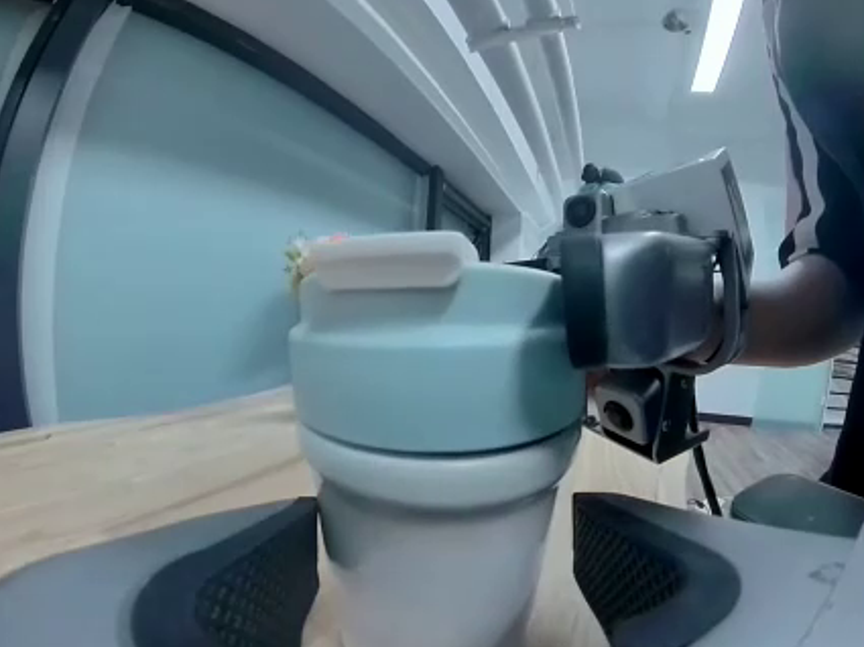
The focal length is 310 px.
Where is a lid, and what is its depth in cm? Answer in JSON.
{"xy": [419, 344], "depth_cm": 5.0}
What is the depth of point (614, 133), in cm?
257.5
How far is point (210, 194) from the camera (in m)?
0.701
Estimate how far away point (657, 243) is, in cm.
5.4
